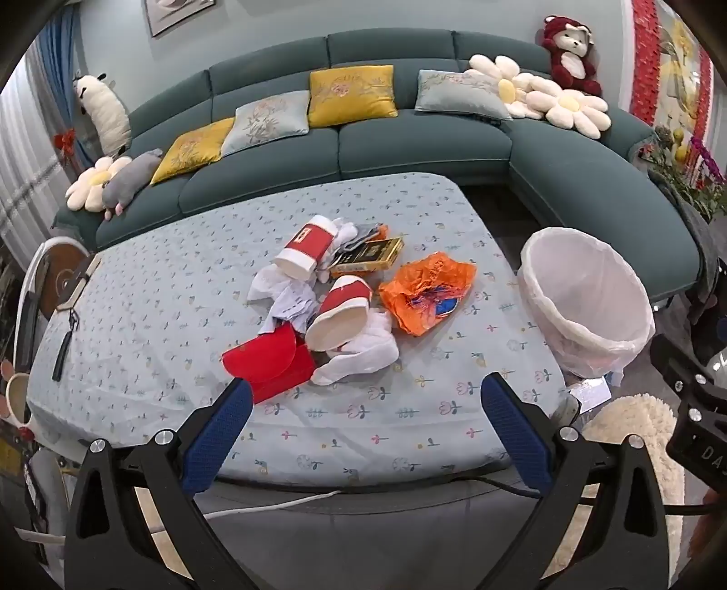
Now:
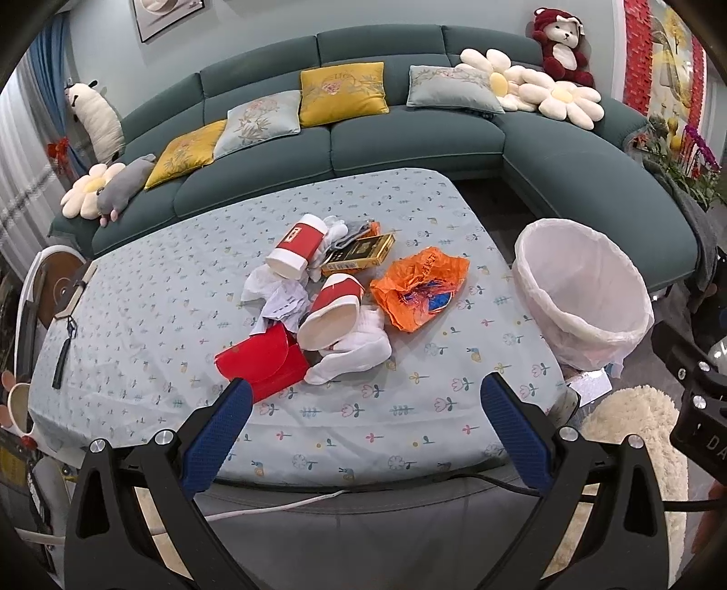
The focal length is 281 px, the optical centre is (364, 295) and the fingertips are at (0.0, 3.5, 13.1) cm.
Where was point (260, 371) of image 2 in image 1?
[267, 371]
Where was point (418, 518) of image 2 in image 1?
[420, 520]
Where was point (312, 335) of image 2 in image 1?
[320, 335]
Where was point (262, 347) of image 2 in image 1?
[270, 346]
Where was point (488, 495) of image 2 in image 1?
[490, 498]
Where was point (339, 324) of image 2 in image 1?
[347, 325]
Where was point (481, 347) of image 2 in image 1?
[486, 353]
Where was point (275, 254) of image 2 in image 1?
[284, 254]
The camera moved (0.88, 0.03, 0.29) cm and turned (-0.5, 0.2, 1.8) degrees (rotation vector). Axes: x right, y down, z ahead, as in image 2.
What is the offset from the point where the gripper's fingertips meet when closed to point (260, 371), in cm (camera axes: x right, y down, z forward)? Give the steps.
In image 1: (267, 371)
Lens distortion: small
With the camera's turn undone = (267, 371) rotated by (0.5, -0.2, -1.8) degrees = (269, 371)
Shift in x = 269 − 260 = 9 px, too small to triangulate
Estimated depth ≈ 27.8 cm
Right of the camera ≈ -11.1 cm
Down from the camera ≈ 8.2 cm
Offset = (right, down, depth) − fingertips = (-11.1, 8.2, 27.8) − (0.0, 3.5, 13.1) = (-11.1, 4.7, 14.7) cm
Between the fingers? no
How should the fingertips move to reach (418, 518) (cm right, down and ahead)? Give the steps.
In image 1: (420, 520)
Lens distortion: too large to triangulate
Estimated depth ≈ 18.9 cm
Right of the camera ≈ 4.8 cm
Down from the camera ≈ 20.1 cm
Offset = (right, down, depth) − fingertips = (4.8, 20.1, 18.9) − (0.0, 3.5, 13.1) = (4.8, 16.6, 5.8) cm
Between the fingers? no
